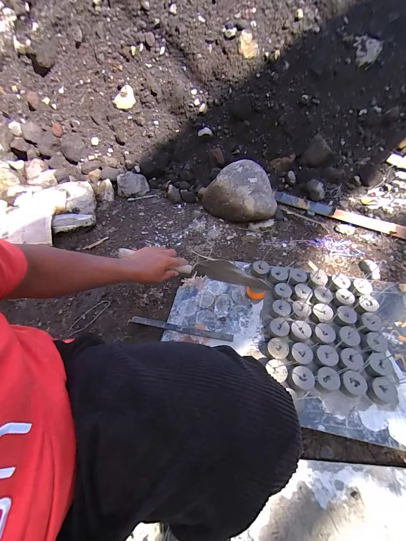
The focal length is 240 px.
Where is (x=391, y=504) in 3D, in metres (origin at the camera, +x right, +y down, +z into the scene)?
(0.372, 0.461, 0.473)

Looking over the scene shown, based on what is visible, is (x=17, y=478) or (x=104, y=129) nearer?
(x=17, y=478)

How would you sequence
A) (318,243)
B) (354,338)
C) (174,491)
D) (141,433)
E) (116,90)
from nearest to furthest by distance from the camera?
(174,491), (141,433), (354,338), (318,243), (116,90)

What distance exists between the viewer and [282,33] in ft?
3.754

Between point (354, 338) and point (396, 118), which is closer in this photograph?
point (354, 338)

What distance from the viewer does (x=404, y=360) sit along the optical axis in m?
0.614

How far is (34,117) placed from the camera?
122.0 centimetres

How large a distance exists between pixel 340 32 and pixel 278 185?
858mm

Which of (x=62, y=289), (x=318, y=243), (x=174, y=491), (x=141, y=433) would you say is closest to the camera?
(x=174, y=491)

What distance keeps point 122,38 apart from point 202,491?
150.6 centimetres

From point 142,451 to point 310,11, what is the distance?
1836 mm

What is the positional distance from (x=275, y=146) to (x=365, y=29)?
34.24 inches

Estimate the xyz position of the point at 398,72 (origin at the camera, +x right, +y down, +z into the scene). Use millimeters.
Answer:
(1073, -1092, 1319)

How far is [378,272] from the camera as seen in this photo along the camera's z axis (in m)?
0.776

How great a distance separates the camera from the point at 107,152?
1.099 meters

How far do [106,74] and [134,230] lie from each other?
74.0 centimetres

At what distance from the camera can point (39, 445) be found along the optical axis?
0.789 ft

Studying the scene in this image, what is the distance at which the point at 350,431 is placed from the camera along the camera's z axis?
532 mm

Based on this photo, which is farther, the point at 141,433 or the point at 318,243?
the point at 318,243

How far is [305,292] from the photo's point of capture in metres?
0.707

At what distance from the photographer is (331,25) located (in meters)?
1.198

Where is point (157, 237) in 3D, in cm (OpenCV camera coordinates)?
(-17.5, -12.8, 91.8)

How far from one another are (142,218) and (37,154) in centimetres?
72.6
